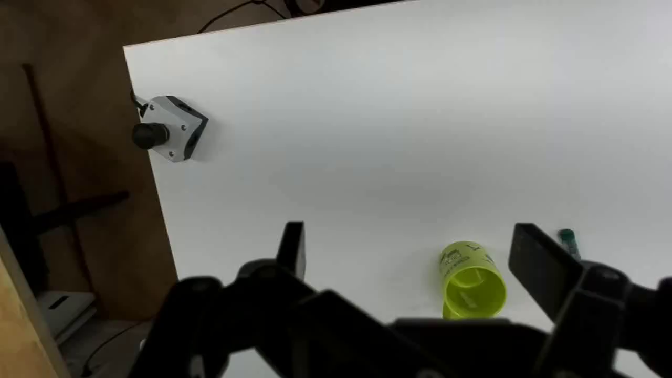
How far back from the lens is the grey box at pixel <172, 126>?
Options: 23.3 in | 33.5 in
23.3 in
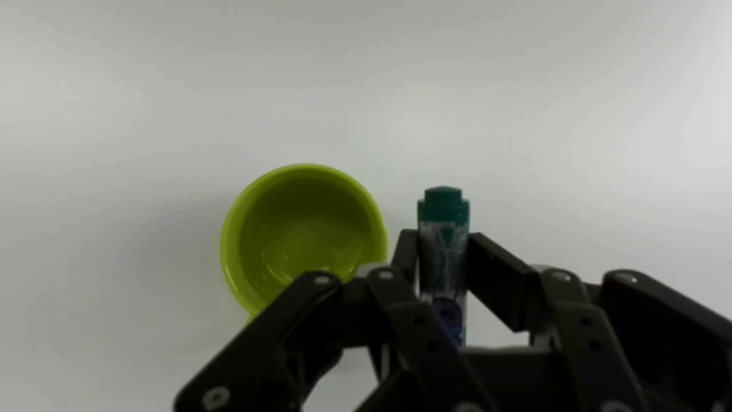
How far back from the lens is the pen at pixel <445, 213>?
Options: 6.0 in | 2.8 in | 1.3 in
6.0 in
